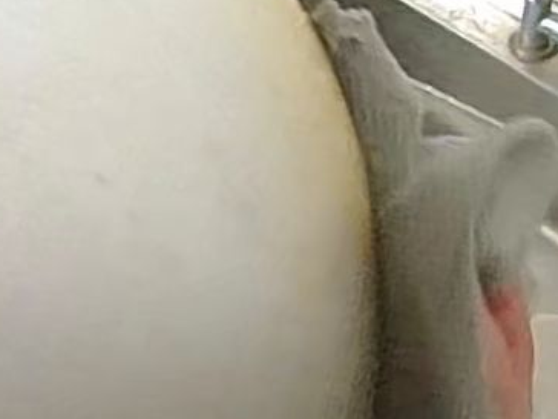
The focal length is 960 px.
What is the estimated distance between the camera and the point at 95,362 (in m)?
0.183

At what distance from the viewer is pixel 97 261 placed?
0.603 ft

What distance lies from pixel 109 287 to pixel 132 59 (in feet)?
0.165

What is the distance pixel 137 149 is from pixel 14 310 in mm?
41

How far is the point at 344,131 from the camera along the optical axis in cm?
26.1

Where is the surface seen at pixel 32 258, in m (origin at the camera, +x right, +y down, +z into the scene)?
(-0.041, 0.008, 0.176)

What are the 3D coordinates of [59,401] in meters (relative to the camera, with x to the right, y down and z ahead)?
(-0.037, 0.033, 0.179)

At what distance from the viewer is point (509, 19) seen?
3.131 ft

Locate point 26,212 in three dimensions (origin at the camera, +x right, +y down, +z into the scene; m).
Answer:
(-0.043, 0.000, 0.177)

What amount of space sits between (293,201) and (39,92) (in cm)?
6.8

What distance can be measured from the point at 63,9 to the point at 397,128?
0.106m

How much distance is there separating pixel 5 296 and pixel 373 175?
0.391 ft

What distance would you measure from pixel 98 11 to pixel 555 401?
0.836 meters

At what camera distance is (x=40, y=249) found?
0.177m

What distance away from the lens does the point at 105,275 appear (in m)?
0.185

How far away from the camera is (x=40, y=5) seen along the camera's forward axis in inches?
7.72

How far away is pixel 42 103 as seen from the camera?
0.612ft

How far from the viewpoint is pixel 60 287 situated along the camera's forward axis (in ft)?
0.587
